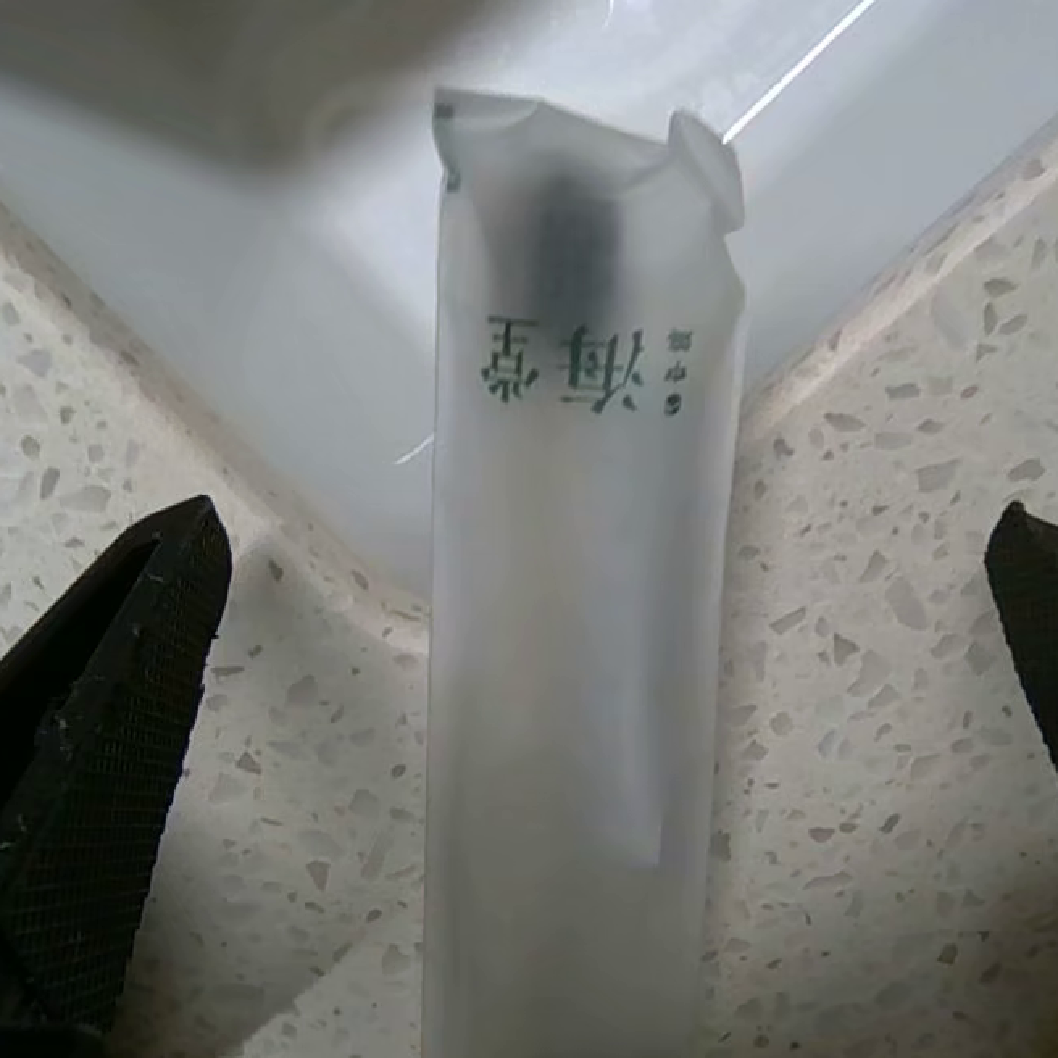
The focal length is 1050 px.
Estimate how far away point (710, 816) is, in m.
0.136
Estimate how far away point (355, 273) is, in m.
0.239
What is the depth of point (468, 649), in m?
0.132
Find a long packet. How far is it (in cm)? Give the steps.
Pixel: (583, 645)
Edges: (430, 609), (718, 612)
Apparent span = sqrt((718 - 430)^2 + (612 - 609)^2) = 288 px
Real span: about 3.6 cm
Distance from the camera = focal length * real span / apparent span = 1050 * 3.6 / 288 = 13.1 cm
